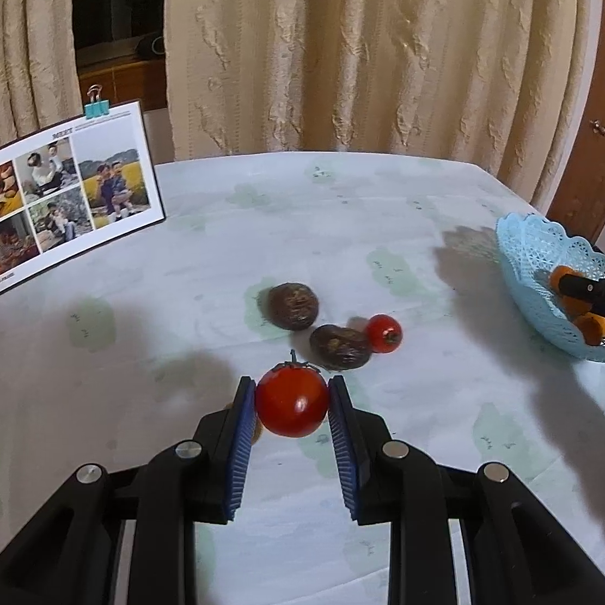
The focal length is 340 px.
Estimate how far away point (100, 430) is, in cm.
17.9
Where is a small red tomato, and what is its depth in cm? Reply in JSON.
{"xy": [384, 334], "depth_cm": 22.7}
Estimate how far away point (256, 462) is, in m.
0.178
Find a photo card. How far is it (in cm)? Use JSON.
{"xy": [34, 208], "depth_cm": 25.6}
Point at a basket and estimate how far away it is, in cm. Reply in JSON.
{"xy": [530, 252], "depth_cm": 32.4}
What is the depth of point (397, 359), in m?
0.237
